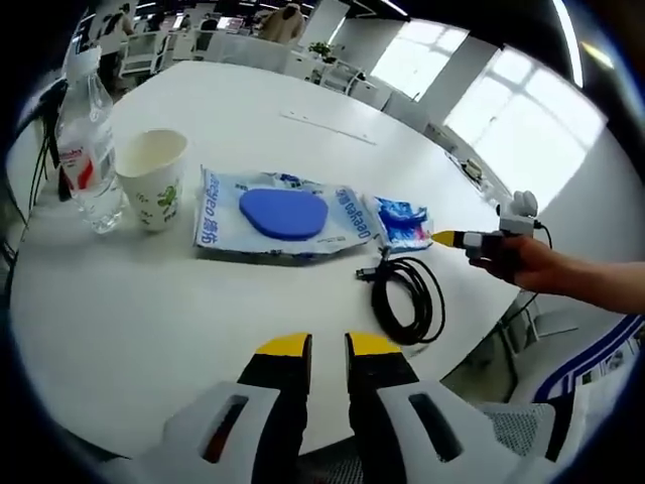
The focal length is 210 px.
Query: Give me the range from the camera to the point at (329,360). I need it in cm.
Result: 16.9 cm
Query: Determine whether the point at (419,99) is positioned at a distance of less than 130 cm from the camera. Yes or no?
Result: no
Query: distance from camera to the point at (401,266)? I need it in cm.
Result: 26.2 cm
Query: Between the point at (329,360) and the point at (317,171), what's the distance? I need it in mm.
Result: 280 mm
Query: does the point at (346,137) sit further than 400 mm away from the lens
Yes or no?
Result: yes
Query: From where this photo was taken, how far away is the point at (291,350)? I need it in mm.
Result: 87 mm
